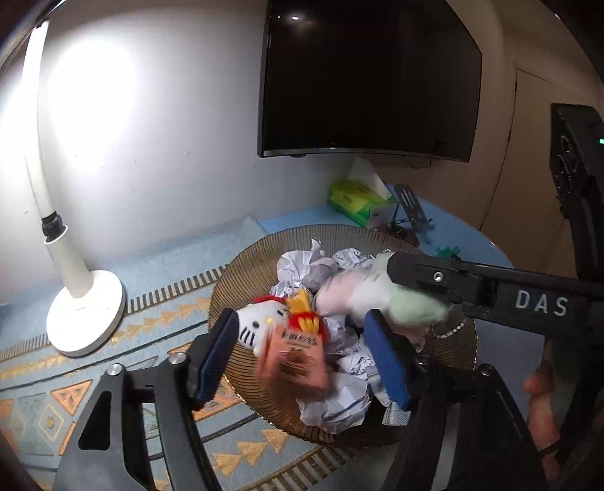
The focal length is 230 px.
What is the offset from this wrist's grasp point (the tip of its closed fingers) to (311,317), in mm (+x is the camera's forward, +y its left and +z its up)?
(64, -10, -21)

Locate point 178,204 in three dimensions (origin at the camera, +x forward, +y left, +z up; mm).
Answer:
(336, 196, 78)

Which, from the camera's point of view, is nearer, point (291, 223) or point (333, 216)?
point (291, 223)

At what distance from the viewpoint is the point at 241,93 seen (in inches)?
11.56

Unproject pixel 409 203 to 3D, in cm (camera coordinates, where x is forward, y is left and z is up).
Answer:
(40.0, -21.0, 9.3)

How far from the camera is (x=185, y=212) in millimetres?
350

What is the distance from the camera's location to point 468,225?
0.359 metres

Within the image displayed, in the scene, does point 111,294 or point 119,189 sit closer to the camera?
point 111,294

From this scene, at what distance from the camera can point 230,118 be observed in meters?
0.310

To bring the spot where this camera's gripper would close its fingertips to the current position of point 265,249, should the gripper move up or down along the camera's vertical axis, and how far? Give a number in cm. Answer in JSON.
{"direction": "up", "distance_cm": 3.8}

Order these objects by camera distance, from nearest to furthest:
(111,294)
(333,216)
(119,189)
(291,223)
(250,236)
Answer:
(111,294) < (119,189) < (250,236) < (291,223) < (333,216)

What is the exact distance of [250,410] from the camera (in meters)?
0.174

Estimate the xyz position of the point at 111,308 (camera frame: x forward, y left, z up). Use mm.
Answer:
(221, 243, -72)

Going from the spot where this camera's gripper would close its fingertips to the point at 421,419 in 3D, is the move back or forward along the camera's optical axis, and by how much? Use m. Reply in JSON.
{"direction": "back", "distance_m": 0.085}

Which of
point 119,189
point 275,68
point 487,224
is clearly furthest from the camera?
point 487,224

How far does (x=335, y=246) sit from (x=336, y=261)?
0.044 m

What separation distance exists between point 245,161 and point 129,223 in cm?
22.1

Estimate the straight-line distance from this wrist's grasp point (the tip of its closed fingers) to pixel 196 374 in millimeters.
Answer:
75

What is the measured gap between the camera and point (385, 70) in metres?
0.287

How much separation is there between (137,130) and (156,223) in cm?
15.4

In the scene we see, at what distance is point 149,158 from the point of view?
0.269 metres

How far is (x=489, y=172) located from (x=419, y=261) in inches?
82.69

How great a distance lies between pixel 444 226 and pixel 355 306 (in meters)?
0.342

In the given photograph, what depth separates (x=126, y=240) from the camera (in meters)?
0.301

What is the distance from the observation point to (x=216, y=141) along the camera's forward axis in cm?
32.1

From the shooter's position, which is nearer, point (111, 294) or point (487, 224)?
point (111, 294)

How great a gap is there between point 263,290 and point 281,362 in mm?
124
